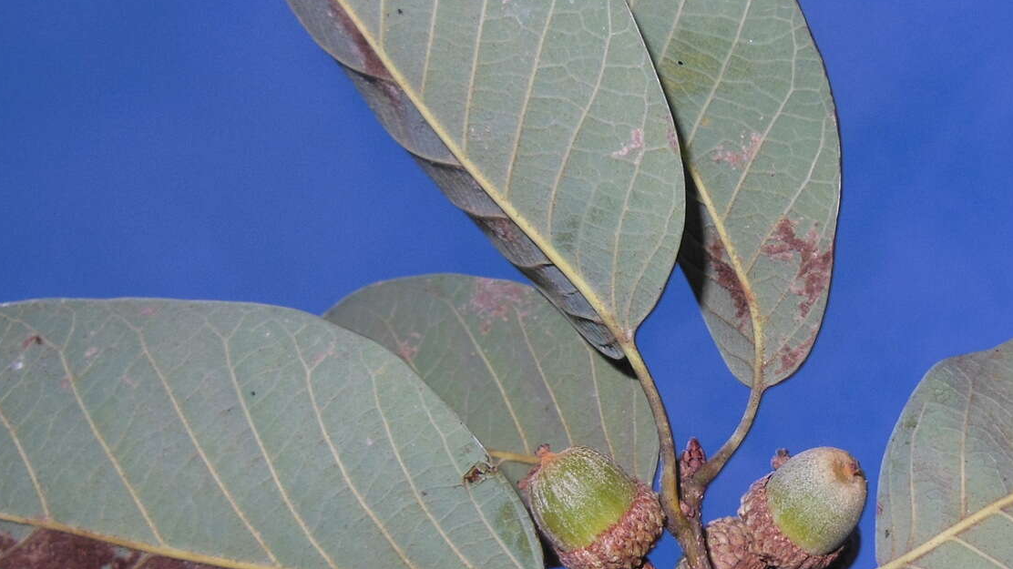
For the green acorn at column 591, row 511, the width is 1 centimeter.
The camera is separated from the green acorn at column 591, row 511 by 16 centimeters.
